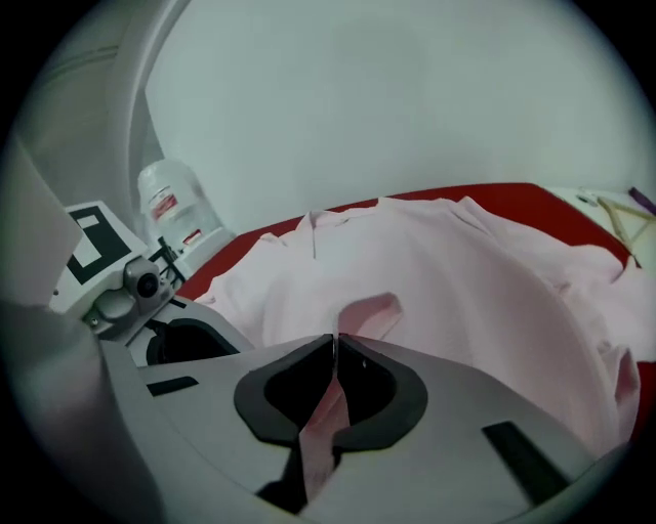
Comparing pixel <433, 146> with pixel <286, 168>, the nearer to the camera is pixel <433, 146>.
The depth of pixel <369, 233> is 9.9 inches.
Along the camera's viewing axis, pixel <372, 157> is 14.0 inches out.
